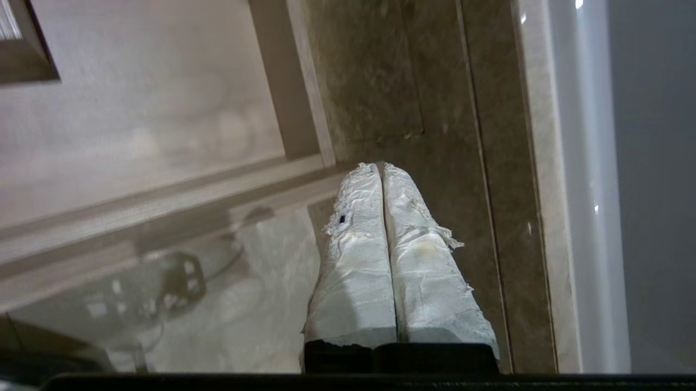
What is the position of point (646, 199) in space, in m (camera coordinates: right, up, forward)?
(0.305, -0.003, 0.357)

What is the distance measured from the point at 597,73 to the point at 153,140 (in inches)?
20.03

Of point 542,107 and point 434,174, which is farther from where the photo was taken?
point 434,174

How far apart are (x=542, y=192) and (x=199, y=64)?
17.61 inches

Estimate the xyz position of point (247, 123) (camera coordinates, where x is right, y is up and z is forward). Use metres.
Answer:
(-0.149, 0.105, 0.512)

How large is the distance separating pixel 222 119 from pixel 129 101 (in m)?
0.112

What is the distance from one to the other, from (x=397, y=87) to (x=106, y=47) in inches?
14.21

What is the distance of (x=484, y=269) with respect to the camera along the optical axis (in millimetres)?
427

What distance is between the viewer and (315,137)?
0.462 metres

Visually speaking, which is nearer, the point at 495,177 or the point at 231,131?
the point at 495,177

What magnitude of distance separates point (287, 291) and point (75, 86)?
586 mm

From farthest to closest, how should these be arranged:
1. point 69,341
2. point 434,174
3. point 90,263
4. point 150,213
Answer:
point 69,341, point 434,174, point 150,213, point 90,263

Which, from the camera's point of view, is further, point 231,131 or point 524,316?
point 231,131

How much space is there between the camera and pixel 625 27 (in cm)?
33.6

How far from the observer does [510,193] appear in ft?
1.197

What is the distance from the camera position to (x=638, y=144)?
0.352 m

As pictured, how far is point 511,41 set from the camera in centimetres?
32.1

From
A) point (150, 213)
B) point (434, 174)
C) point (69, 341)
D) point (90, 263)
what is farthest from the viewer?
point (69, 341)

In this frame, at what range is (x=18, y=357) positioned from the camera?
441 mm

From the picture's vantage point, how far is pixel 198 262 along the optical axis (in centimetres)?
72.8

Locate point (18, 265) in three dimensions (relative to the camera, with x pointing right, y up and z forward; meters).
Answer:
(-0.273, -0.058, 0.288)

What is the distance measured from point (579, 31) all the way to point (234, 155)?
1.414 ft

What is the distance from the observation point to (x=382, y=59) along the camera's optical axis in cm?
47.9
